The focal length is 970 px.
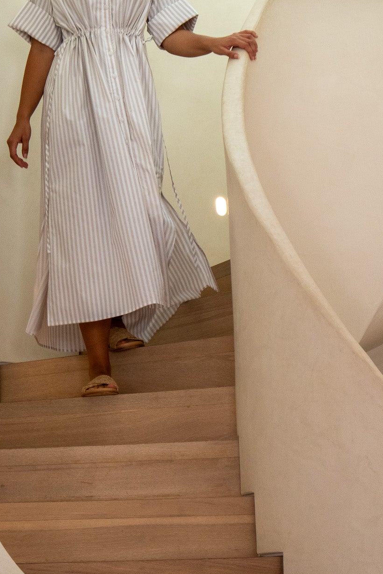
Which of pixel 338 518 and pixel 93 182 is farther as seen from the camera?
pixel 93 182

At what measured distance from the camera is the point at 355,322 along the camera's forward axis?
3823 mm

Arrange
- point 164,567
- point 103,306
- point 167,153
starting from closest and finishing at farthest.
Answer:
point 164,567, point 103,306, point 167,153

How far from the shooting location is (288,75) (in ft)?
11.8

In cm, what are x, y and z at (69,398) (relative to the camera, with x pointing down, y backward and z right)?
(37, -320, -40)

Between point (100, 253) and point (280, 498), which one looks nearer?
point (280, 498)

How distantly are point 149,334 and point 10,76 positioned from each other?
1.48 m

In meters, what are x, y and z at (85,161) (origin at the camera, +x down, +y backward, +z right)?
(-0.42, -3.19, -0.35)

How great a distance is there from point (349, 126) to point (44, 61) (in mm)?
1158

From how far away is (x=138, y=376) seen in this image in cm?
334

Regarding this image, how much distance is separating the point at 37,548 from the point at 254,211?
44.6 inches

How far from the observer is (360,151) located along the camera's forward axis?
3619 millimetres

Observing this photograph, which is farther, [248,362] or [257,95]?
[257,95]

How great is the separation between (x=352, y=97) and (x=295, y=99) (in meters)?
0.22

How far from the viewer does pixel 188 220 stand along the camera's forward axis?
4530 mm

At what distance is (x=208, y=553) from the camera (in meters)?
2.57

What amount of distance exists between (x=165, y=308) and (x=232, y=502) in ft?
2.84

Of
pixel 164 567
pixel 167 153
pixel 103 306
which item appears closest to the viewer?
pixel 164 567

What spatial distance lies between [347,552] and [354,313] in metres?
1.41

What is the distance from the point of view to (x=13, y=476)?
279cm

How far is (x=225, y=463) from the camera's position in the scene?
2.84m

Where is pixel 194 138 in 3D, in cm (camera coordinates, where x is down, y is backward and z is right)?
(-70, -454, 2)

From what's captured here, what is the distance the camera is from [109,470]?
2.77 m
